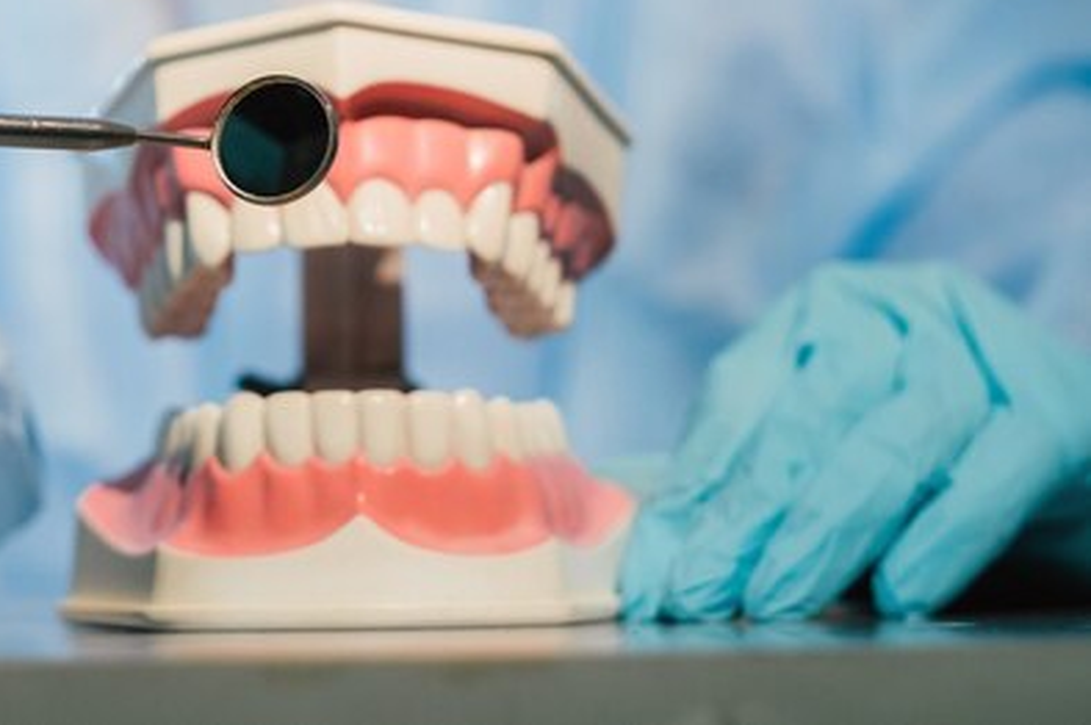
1. I need the actual distance from the pink gum near (353,493) to the dental mirror near (245,134), not the on-screen one. A rough figure will do.
9 cm
2. Check the length of the teeth row near (372,225). A rough figure will do.
8 cm
3. I need the length of the pink gum near (353,493). A rough figure will do.
11 cm
